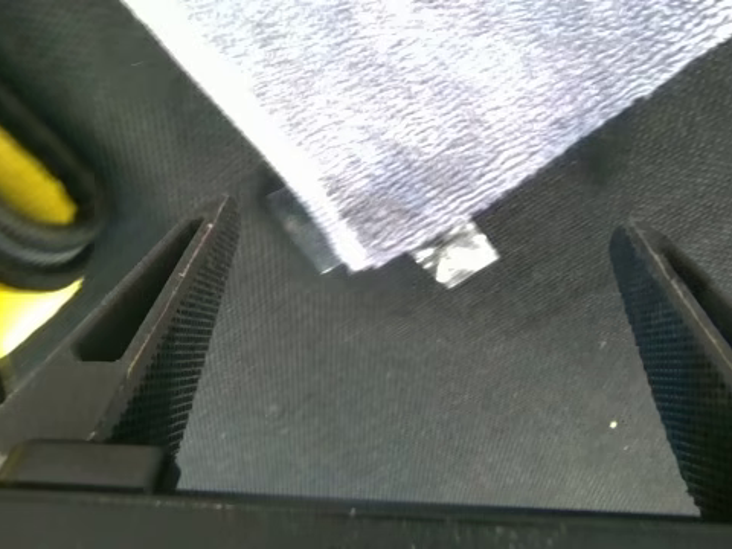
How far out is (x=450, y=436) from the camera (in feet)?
0.57

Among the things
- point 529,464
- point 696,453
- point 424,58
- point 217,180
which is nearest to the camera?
point 696,453

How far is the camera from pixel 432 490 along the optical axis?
0.19 m

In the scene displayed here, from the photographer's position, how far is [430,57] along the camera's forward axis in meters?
0.11

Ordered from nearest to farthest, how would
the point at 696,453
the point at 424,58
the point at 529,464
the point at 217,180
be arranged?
the point at 696,453 < the point at 424,58 < the point at 217,180 < the point at 529,464

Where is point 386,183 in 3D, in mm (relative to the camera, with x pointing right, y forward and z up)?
(5, 126, 23)

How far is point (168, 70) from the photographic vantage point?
0.388 feet

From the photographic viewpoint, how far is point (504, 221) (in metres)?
0.13

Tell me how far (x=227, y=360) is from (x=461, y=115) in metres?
0.10

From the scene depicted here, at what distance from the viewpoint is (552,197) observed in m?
0.13

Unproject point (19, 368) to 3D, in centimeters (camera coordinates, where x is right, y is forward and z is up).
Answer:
(-11.6, 16.7, -3.1)

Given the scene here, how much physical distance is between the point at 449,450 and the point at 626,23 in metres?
0.14

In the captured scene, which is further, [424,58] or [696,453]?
[424,58]

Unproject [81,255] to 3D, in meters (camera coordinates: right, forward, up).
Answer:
(-0.074, 0.129, 0.005)

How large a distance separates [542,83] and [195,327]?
0.09 metres

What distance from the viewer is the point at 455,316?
0.15 m

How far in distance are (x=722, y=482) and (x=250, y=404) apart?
0.441 feet

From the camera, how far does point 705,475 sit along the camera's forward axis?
0.08 metres

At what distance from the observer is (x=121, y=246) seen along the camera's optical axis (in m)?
0.14

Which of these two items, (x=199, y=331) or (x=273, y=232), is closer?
(x=199, y=331)

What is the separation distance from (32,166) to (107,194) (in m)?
0.02

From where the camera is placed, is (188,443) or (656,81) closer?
(656,81)

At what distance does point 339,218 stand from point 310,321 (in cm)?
3.7
